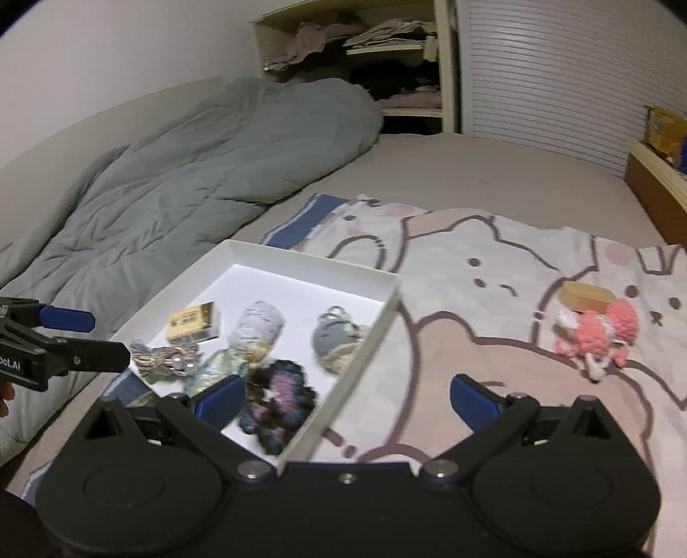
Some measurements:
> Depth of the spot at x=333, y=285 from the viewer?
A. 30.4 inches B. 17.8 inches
B
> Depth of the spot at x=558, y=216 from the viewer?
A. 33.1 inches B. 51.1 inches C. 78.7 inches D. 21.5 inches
D
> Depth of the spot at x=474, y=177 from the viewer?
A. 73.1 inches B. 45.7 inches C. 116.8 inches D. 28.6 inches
D
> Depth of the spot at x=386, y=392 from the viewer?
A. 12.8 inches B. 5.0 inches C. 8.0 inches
A
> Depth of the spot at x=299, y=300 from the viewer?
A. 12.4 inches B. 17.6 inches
B
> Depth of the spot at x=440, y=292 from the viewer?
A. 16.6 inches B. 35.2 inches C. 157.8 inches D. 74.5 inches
A
